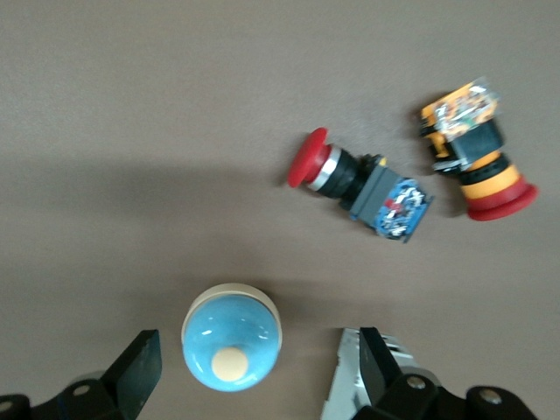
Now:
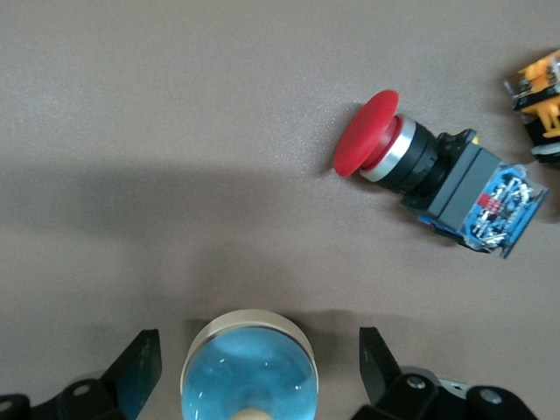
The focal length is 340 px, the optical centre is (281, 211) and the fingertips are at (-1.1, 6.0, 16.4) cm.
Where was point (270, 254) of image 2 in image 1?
[246, 242]
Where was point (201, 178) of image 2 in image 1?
[194, 187]
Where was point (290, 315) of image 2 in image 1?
[261, 286]
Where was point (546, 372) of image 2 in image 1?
[451, 327]
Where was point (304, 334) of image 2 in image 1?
[271, 300]
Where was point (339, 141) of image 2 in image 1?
[293, 161]
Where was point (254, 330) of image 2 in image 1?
[234, 297]
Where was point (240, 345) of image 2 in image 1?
[224, 308]
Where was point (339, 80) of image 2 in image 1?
[292, 116]
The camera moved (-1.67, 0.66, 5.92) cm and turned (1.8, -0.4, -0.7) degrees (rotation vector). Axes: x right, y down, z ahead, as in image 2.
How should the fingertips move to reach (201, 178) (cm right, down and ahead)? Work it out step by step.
Same point in image 1: (194, 187)
Lens distortion: small
Without the rotation = (194, 187) rotated by (-1.8, 0.4, 0.7) degrees = (197, 197)
Disparity in y = 197 - 178 = 19 px
Pixels from centre = 197 - 211 = -14 px
Depth = (focal length * move down - pixels from centre * move ahead) / disparity = (340 * 0.66 - (-14) * 5.92) / 19 = (224.4 - (-82.88)) / 19 = 307.28 / 19 = 16.2 cm
Right of the camera = (x - centre x) * depth / focal length = (201 - 281) * 16.2 / 340 = -3.8 cm
Down from the camera = (y - centre y) * depth / focal length = (178 - 211) * 16.2 / 340 = -1.6 cm
From the fingertips = (right, down, depth) - fingertips = (-3.8, -1.6, 16.2) - (-1.1, 6.0, 16.4) = (-2.7, -7.6, -0.2) cm
Would the fingertips close on that exact spot? no
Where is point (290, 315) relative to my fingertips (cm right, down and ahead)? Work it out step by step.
Same point in image 1: (261, 286)
Lens distortion: small
Without the rotation = (261, 286) rotated by (-1.8, 0.4, 0.7) degrees = (262, 297)
Disparity in x = 262 - 290 = -28 px
Pixels from centre = 262 - 281 = -19 px
Depth = (focal length * move right - pixels from centre * move ahead) / disparity = (340 * (-1.67) - (-19) * 5.92) / (-28) = (-567.8 - (-112.48)) / (-28) = -455.32 / (-28) = 16.3 cm
Right of the camera = (x - centre x) * depth / focal length = (290 - 281) * 16.3 / 340 = 0.4 cm
Down from the camera = (y - centre y) * depth / focal length = (315 - 211) * 16.3 / 340 = 5.0 cm
From the fingertips = (right, down, depth) - fingertips = (0.4, 5.0, 16.3) - (-1.1, 6.0, 16.4) = (1.5, -1.0, -0.1) cm
Would the fingertips close on that exact spot? yes
